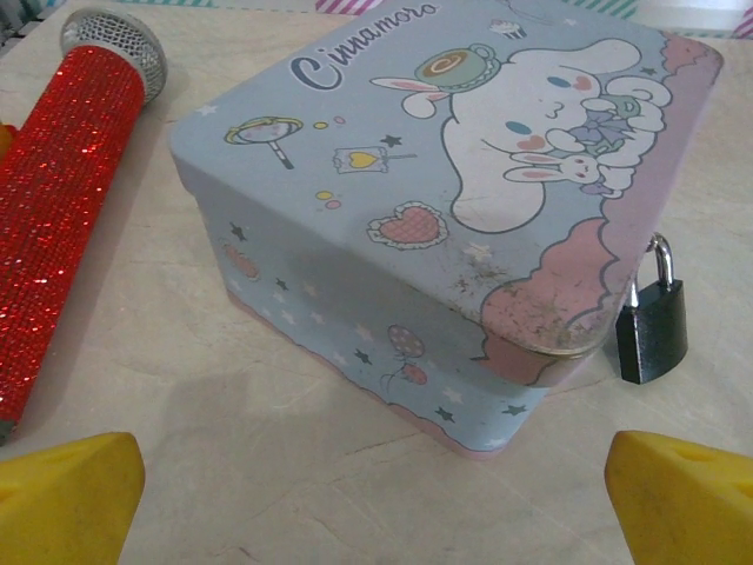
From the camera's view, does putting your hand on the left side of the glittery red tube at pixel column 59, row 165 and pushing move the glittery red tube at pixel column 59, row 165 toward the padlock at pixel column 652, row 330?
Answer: Yes
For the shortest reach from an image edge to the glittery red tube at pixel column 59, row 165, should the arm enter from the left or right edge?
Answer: Left
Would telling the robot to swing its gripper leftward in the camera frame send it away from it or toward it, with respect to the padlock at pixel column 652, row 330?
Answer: Away from it
